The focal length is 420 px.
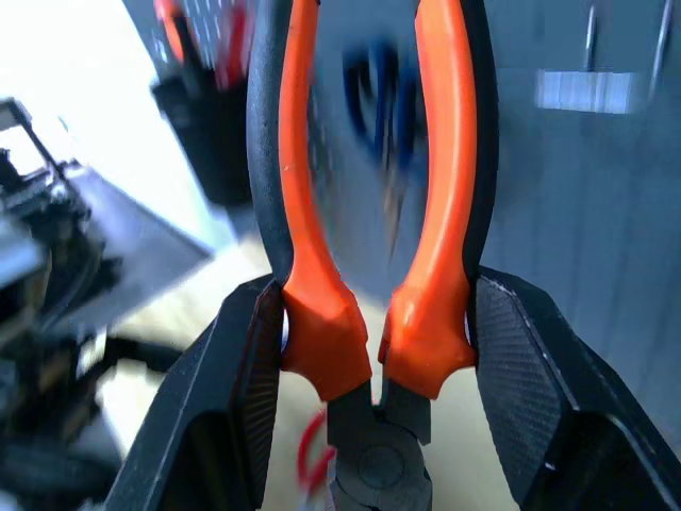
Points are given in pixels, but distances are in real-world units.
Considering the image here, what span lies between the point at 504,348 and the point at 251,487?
0.164 feet

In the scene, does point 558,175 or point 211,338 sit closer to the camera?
point 211,338

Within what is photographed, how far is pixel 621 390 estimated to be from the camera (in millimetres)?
60

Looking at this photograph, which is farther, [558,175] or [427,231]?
[558,175]

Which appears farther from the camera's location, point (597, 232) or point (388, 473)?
point (597, 232)

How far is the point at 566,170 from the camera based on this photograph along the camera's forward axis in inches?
9.50

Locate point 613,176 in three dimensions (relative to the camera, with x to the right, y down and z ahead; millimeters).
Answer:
(155, -42, 223)

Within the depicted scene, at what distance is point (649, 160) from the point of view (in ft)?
0.673

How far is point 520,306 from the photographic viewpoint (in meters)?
0.072

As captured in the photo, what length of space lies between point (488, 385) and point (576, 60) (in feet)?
0.627

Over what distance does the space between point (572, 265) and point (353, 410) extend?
9.85 inches

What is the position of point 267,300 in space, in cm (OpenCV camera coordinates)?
(-1.3, 0.9, 8.2)

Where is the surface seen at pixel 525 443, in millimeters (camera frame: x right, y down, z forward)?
(33, 32, 69)

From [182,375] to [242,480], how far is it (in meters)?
0.019

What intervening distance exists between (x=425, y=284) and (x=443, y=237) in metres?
0.010

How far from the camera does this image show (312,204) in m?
0.087

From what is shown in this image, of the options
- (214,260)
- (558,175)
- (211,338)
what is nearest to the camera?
(211,338)

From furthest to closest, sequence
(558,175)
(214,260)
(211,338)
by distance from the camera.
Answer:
1. (214,260)
2. (558,175)
3. (211,338)

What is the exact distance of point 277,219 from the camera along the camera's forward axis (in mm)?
85

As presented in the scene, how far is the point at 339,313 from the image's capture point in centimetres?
8.6

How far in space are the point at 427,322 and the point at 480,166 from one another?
3.4 centimetres

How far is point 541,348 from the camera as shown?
0.212 feet

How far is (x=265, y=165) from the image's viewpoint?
0.085 m
